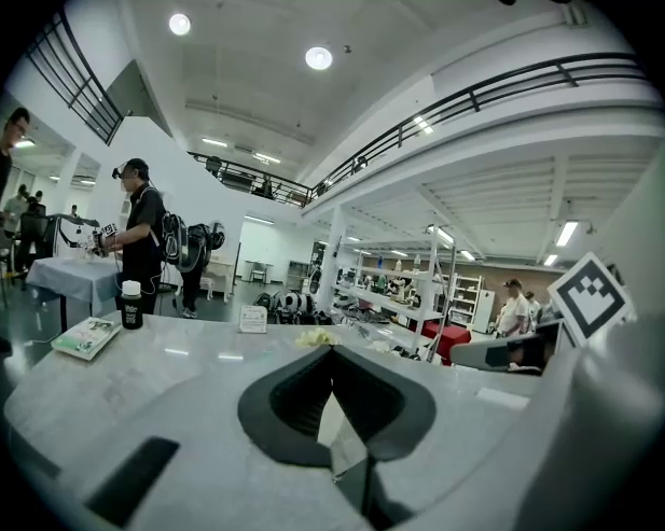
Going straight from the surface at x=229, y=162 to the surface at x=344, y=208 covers 13 ft.
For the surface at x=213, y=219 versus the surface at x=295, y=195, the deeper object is the surface at x=295, y=195.
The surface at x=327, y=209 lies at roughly 12 ft from the camera.
